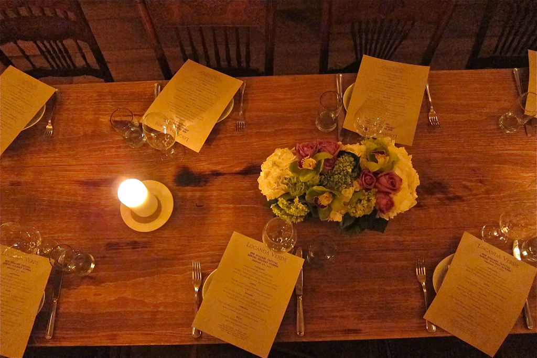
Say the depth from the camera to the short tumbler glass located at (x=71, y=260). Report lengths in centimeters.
~105.5 centimetres
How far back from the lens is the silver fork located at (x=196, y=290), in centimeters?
~101.8 centimetres
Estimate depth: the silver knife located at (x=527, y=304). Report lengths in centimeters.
~97.5 centimetres
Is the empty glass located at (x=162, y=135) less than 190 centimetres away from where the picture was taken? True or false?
true
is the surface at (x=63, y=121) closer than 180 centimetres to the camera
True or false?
true
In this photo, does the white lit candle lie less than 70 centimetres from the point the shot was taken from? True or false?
false
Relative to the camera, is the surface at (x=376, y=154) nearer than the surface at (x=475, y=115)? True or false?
true
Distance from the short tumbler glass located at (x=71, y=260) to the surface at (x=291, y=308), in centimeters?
~57.3 centimetres
